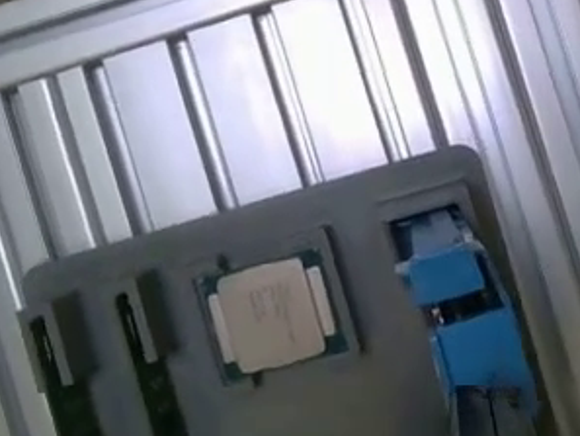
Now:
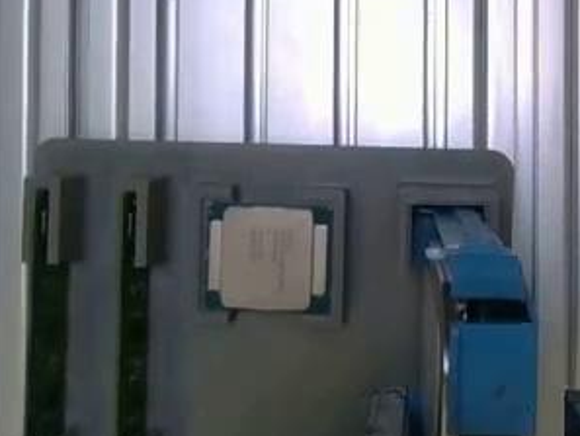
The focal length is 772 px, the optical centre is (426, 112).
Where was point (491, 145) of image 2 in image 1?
[451, 141]
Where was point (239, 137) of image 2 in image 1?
[212, 209]
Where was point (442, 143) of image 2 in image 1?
[405, 153]
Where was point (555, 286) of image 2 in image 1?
[557, 258]
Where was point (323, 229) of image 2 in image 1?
[315, 271]
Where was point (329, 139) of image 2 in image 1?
[297, 183]
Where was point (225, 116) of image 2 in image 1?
[193, 192]
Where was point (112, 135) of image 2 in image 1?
[91, 245]
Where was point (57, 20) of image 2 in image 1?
[4, 152]
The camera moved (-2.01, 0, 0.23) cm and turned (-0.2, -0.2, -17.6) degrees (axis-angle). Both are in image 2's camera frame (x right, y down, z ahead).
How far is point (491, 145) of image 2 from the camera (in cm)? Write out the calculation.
Same point in image 1: (451, 141)
Lens distortion: small
Without the rotation = (451, 141) rotated by (0.2, 0.2, 17.6) degrees = (444, 145)
Parallax in x = 444 - 491 = -47 px
Pixels from centre = 444 - 426 = 18 px
Depth = (focal length * move right - pixels from centre * move ahead) / parallax = (772 * (-2.01) - 18 * 0.23) / (-47) = (-1551.72 - 4.14) / (-47) = -1555.86 / (-47) = 33.1 cm
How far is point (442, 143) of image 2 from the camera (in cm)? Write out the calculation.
Same point in image 1: (405, 153)
Lens distortion: small
Without the rotation = (405, 153) rotated by (0.2, 0.2, 17.6) degrees = (397, 142)
Parallax in x = 397 - 442 = -45 px
Pixels from centre = 397 - 426 = -29 px
Depth = (focal length * move right - pixels from centre * move ahead) / parallax = (772 * (-2.01) - (-29) * 0.23) / (-45) = (-1551.72 - (-6.67)) / (-45) = -1545.05 / (-45) = 34.3 cm
